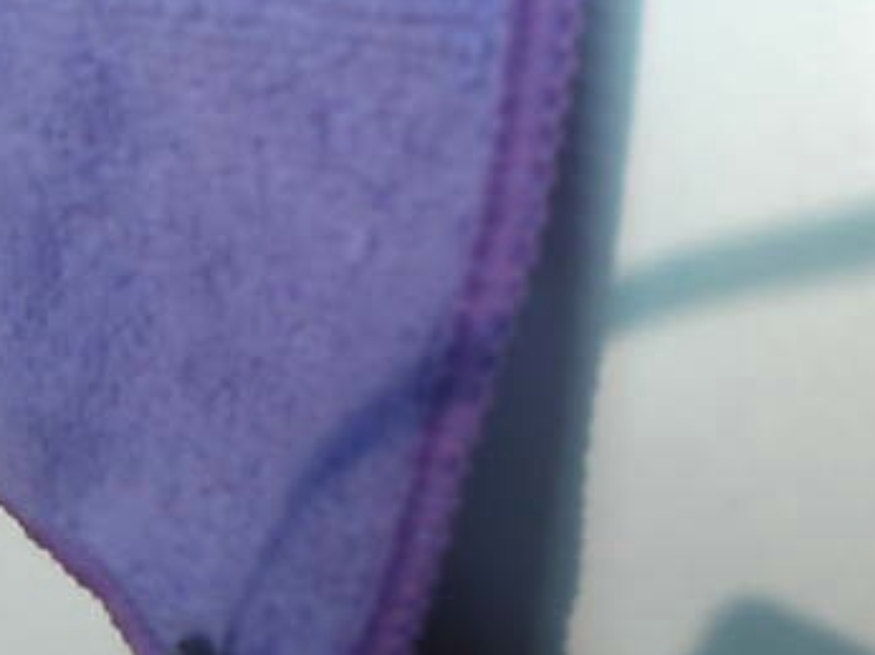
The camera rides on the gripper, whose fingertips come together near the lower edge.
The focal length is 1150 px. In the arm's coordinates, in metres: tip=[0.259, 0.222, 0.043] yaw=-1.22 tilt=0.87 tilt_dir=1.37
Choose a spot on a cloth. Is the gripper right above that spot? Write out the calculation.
Cloth: at (89, 44)
Going straight down, the gripper lands at: (348, 616)
Gap right in the picture ~ -0.038 m
Gap up in the picture ~ 0.048 m
Picture right, in the arm's axes = (cos(yaw), sin(yaw)) = (cos(-1.22), sin(-1.22)) = (0.344, -0.939)
Picture up, in the arm's axes = (-sin(yaw), cos(yaw)) = (0.939, 0.344)
Move = gap right * picture right + gap up * picture up = -0.038 * (0.344, -0.939) + 0.048 * (0.939, 0.344) = (0.032, 0.052) m
Target = tip + move = (0.259, 0.222) + (0.032, 0.052) = (0.291, 0.274) m
Distance to move = sqrt(0.032**2 + 0.052**2) = 0.061 m
Lined up (within 0.02 m)? 0.061 >= 0.02, so no
